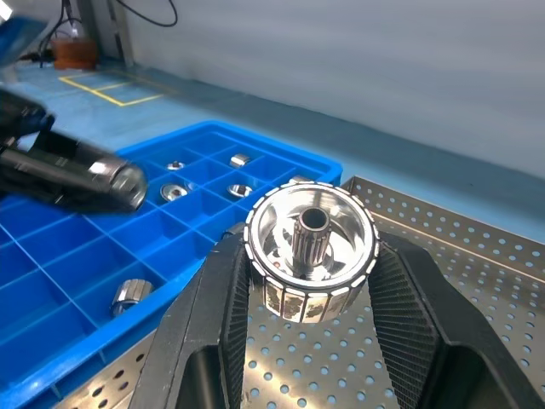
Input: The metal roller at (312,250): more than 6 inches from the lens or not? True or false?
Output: False
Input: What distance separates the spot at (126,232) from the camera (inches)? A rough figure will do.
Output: That's 12 inches.
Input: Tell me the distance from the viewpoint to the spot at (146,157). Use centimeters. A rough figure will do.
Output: Roughly 42 centimeters from the viewpoint.
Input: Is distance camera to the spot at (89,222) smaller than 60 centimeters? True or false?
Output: True
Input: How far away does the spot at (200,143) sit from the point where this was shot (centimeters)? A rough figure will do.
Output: 49 centimeters from the camera.
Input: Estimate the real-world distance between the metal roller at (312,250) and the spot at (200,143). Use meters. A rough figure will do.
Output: Just about 0.44 meters.
